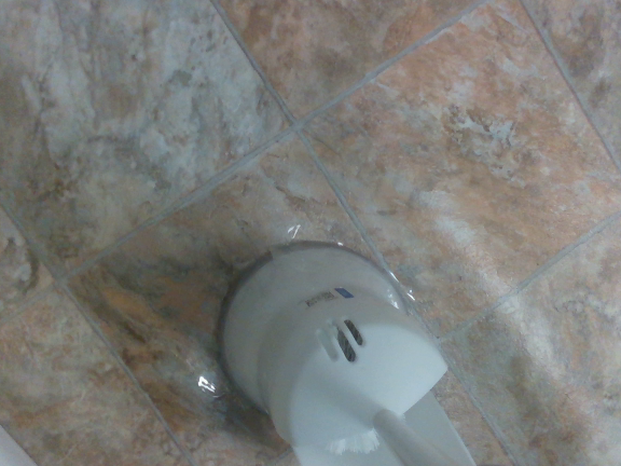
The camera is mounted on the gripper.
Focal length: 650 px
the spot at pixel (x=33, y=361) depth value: 18in.
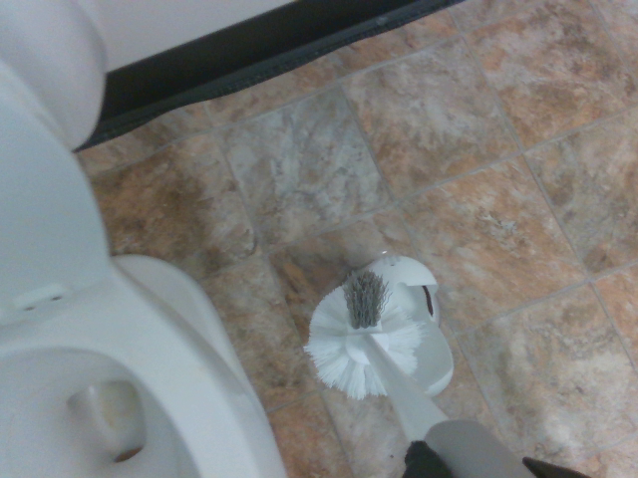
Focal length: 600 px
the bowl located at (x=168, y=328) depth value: 18in.
